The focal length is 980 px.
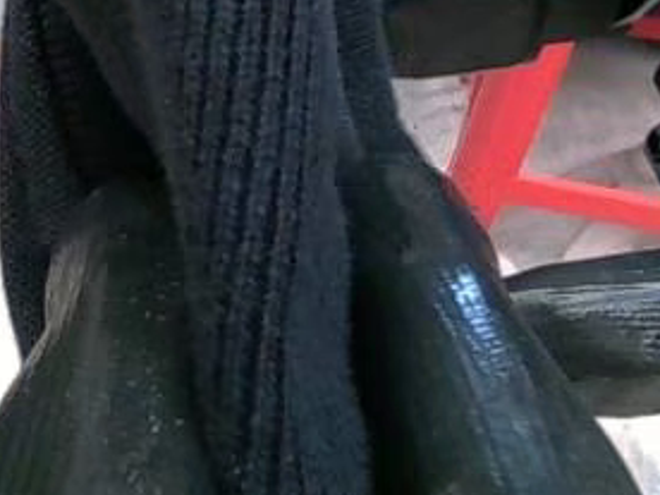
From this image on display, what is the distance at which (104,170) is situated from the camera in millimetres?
99

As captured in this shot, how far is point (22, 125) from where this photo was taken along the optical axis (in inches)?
4.02

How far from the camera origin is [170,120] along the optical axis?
0.203 feet

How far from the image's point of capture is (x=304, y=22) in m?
0.061

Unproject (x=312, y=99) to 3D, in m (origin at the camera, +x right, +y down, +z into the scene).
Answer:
(-0.001, -0.009, 0.062)

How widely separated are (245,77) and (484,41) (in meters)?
0.137

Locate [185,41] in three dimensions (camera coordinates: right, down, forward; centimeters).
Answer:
(-0.9, -1.3, 6.0)

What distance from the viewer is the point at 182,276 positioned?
0.221 feet

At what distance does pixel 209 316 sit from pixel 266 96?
14 mm

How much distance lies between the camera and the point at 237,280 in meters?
0.060

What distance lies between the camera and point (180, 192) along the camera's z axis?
2.45 inches

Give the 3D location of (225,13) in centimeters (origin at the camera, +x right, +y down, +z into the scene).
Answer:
(-0.7, -1.5, 6.0)

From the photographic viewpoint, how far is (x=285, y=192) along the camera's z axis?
61mm

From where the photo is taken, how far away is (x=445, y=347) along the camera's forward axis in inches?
2.51
